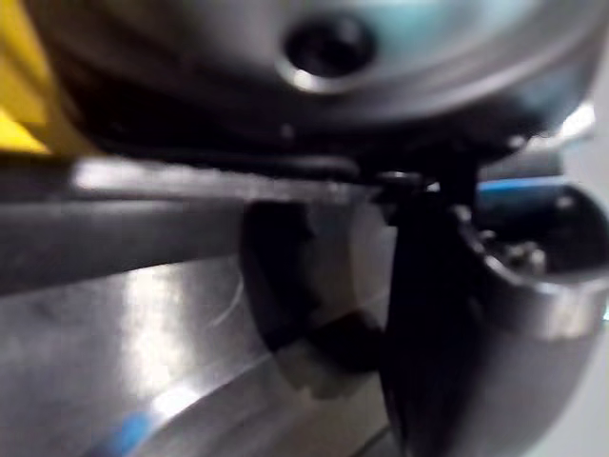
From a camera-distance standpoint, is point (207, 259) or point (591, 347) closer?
point (591, 347)

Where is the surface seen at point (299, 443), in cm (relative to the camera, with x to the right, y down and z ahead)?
(-0.5, 5.8, 8.3)

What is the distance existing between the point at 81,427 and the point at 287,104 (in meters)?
0.071

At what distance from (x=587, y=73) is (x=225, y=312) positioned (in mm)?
82

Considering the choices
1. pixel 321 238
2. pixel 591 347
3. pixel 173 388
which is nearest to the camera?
pixel 591 347

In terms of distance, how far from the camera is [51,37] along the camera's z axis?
52 millimetres

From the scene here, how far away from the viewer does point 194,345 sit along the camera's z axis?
0.067m

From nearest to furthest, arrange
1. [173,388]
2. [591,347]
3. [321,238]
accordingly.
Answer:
[591,347] < [173,388] < [321,238]

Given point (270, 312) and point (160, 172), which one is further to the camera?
point (270, 312)

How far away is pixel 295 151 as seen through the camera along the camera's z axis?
49 mm

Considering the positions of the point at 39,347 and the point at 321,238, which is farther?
the point at 321,238

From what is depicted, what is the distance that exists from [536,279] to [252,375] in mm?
68

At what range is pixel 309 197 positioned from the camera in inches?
2.38

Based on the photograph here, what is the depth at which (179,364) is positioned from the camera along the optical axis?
0.213 feet

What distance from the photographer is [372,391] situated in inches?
3.90

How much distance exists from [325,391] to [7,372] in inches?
2.90

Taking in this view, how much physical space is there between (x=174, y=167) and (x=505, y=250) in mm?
59

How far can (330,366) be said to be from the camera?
3.50 inches

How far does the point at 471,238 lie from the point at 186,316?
6.2 cm

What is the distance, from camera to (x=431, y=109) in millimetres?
42

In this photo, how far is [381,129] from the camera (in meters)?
0.044

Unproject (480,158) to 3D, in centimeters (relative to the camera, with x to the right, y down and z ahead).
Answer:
(2.8, -1.5, 4.9)

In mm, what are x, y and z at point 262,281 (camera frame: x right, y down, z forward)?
(-15, 10, 75)
